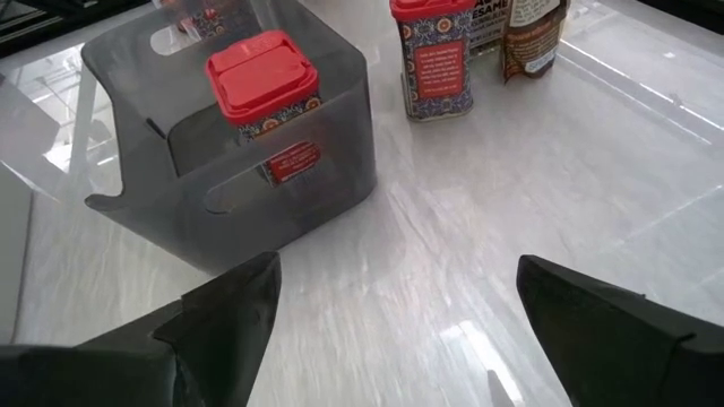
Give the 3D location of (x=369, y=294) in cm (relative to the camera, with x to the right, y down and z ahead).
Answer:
(0.2, 4.7, 19.6)

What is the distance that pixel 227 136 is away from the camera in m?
0.299

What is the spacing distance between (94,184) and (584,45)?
0.406 meters

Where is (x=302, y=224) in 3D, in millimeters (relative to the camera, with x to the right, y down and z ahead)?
(-37, 10, 215)

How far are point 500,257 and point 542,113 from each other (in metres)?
0.117

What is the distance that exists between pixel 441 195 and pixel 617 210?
0.308ft

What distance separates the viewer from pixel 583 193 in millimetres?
207

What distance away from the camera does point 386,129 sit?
26.9cm

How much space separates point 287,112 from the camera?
0.581 feet

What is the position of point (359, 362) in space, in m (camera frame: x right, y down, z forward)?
(-0.003, 0.075, 0.176)

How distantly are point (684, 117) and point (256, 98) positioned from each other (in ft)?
0.832

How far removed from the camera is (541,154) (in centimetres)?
23.0

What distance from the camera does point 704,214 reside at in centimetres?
18.7

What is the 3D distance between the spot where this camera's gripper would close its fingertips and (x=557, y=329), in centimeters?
4.3

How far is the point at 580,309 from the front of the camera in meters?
0.080

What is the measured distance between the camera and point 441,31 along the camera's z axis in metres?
0.213

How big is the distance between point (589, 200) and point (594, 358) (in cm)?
15.2

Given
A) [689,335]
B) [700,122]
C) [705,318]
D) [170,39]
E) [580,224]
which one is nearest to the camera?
[689,335]

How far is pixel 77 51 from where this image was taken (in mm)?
471

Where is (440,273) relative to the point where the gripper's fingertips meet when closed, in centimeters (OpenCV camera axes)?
(2.9, 1.7, 8.6)

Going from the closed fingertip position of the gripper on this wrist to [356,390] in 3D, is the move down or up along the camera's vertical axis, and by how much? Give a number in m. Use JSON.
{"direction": "down", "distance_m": 0.066}

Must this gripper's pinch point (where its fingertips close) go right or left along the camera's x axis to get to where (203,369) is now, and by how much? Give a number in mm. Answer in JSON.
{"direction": "left", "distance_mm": 40}

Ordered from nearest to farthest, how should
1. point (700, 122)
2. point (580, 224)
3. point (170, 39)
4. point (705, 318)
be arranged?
point (705, 318) < point (580, 224) < point (700, 122) < point (170, 39)

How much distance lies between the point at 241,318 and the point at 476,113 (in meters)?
0.229

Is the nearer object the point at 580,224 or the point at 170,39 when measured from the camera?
the point at 580,224

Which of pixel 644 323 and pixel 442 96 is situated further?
pixel 442 96
